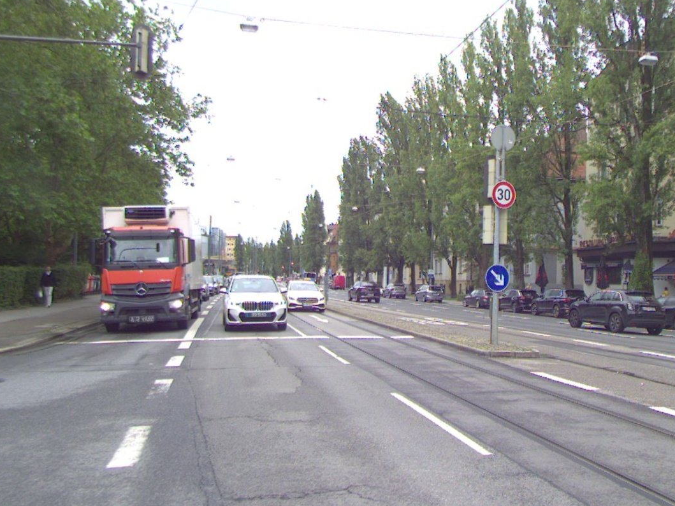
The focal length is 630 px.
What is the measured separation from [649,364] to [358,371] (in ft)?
19.4

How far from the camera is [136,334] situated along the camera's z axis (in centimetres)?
1612

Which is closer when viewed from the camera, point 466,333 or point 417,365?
point 417,365

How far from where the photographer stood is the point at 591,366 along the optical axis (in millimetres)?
10991

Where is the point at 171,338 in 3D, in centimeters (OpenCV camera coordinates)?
(-396, 198, 1529)

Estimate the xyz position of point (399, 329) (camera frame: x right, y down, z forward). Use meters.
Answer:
(1.80, 2.11, 17.76)

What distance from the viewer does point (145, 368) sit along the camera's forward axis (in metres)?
10.2

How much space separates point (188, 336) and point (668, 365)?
1063cm

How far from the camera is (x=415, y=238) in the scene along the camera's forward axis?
68803mm

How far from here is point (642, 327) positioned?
20.2 m

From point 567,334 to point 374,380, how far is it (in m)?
10.3

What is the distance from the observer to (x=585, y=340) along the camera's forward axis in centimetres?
1561

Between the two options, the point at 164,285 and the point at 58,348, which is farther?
the point at 164,285

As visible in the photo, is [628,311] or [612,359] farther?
[628,311]

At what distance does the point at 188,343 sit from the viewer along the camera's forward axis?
1373cm

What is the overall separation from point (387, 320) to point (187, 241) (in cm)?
657

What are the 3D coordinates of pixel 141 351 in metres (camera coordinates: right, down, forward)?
(-3.83, 1.86, 12.48)

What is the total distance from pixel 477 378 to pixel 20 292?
79.4 feet

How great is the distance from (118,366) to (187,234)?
1052cm

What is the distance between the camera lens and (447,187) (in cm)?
6142

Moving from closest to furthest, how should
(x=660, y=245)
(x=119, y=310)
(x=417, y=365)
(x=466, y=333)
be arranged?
(x=417, y=365)
(x=466, y=333)
(x=119, y=310)
(x=660, y=245)

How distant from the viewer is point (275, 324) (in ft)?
61.9

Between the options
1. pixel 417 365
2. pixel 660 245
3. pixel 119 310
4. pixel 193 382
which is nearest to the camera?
pixel 193 382
